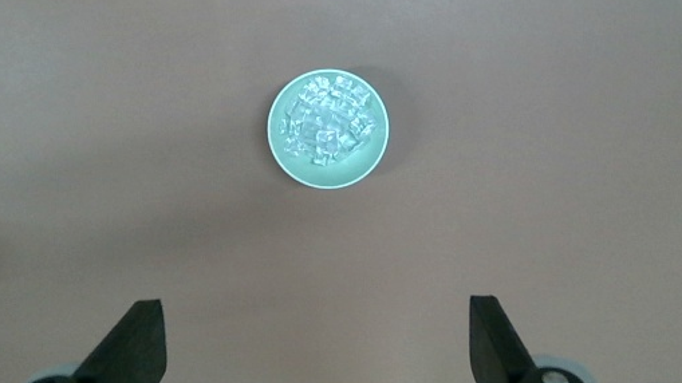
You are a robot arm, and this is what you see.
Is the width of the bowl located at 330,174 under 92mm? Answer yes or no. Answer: No.
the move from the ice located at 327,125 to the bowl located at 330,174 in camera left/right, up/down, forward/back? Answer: Right: 3mm / down: 58mm / forward: 4mm.
